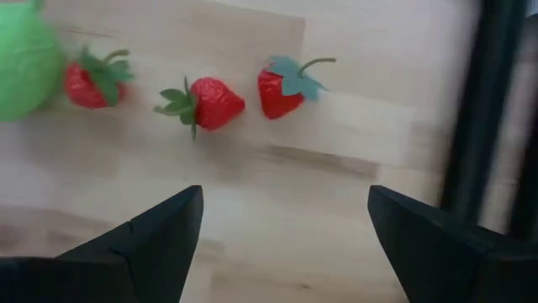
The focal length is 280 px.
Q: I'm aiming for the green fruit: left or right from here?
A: left
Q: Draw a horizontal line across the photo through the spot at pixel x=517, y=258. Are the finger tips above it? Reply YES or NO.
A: YES
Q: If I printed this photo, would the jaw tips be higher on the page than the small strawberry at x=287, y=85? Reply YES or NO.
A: NO
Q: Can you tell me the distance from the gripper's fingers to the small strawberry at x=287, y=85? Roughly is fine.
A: 7 cm
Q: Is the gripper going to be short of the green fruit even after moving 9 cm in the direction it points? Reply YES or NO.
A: NO
